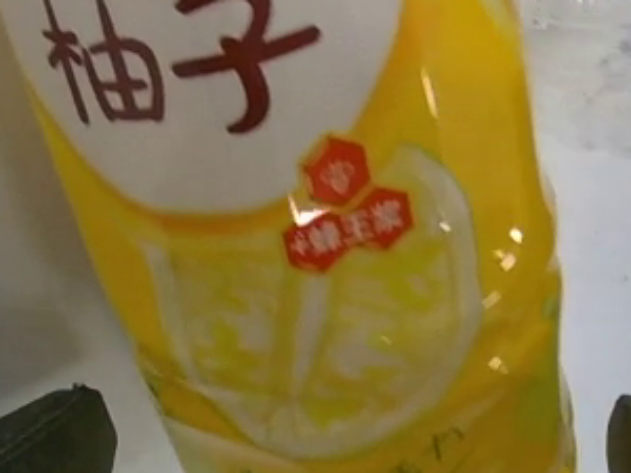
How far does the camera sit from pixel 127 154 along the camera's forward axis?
0.102 metres

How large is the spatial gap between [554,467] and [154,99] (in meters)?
0.087

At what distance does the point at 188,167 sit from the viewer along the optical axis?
0.331 feet

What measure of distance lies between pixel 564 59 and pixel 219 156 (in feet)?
0.274

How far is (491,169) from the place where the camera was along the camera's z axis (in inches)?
4.31

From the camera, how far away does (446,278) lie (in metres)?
0.112

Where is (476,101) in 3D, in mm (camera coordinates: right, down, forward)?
(19, -15, 105)

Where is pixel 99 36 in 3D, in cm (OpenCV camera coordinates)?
(-2.2, -2.0, 9.6)

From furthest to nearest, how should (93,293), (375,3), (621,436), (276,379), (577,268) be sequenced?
1. (577,268)
2. (93,293)
3. (621,436)
4. (276,379)
5. (375,3)

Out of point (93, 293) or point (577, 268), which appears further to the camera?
point (577, 268)

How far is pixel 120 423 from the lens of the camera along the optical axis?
0.180 metres

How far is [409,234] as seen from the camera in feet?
0.352

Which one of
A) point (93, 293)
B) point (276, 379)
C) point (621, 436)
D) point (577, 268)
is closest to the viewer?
point (276, 379)

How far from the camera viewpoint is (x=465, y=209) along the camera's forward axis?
109 millimetres

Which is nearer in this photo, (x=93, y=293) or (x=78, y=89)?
(x=78, y=89)

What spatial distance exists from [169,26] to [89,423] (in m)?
0.072

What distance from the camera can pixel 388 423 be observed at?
4.70 inches

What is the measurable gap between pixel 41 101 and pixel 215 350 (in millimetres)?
35

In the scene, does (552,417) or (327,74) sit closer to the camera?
(327,74)

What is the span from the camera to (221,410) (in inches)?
4.72

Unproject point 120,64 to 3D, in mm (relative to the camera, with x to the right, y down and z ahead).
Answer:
(-20, -17, 97)

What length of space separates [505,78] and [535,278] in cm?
2.9

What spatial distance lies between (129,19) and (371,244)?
0.036 metres
